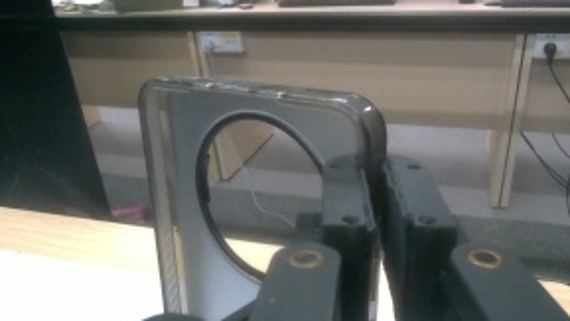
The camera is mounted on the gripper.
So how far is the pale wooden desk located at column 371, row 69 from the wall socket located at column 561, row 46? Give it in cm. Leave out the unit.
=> 62
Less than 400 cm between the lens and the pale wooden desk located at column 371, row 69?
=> Yes
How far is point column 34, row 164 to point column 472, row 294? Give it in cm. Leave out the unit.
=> 168
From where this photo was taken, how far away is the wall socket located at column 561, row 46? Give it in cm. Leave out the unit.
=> 127
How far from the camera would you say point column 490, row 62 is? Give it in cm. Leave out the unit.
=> 140
